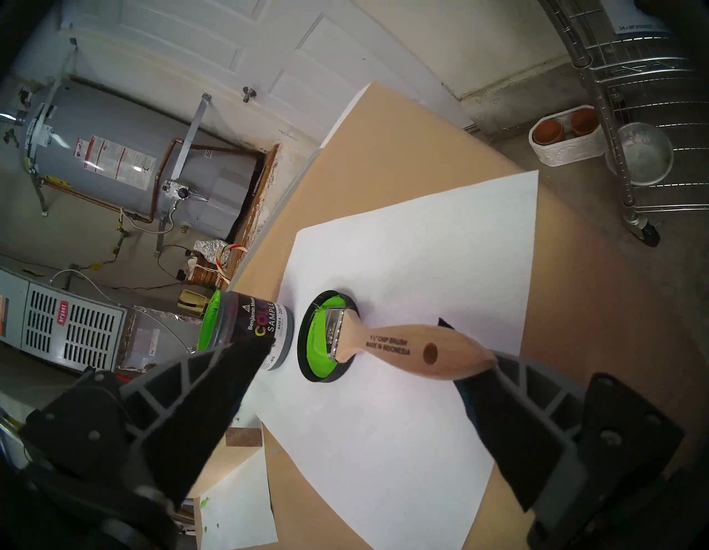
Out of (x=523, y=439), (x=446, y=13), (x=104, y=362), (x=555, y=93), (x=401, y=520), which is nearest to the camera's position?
(x=523, y=439)

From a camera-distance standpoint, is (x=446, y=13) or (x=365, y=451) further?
(x=446, y=13)

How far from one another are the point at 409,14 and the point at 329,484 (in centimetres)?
108.7

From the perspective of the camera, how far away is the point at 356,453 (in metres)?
0.155

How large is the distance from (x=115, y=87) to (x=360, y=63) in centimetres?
149.4

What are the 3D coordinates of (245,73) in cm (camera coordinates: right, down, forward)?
(-49.7, -91.5, 114.6)

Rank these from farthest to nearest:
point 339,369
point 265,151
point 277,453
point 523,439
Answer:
point 265,151 → point 277,453 → point 339,369 → point 523,439

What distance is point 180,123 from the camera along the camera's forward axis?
1472mm

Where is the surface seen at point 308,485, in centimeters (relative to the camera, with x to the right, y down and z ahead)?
(-3.1, 16.1, 17.9)

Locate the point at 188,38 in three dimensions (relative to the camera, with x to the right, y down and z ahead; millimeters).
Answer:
(-711, -1006, 950)

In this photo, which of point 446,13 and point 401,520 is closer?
point 401,520

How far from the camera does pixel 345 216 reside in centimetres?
26.2

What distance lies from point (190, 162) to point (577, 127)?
177.2 cm

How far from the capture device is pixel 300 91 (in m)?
1.201

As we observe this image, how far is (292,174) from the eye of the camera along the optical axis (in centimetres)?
167.3

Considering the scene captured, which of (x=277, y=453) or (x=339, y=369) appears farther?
(x=277, y=453)

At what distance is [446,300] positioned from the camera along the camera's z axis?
14.3cm

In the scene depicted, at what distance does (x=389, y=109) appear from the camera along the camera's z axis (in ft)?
0.872

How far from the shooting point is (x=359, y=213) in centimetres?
24.4

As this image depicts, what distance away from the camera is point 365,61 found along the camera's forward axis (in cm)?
95.2

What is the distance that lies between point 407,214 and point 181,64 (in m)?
1.605

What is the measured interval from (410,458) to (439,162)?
7.20 inches

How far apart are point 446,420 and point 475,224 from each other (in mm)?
102
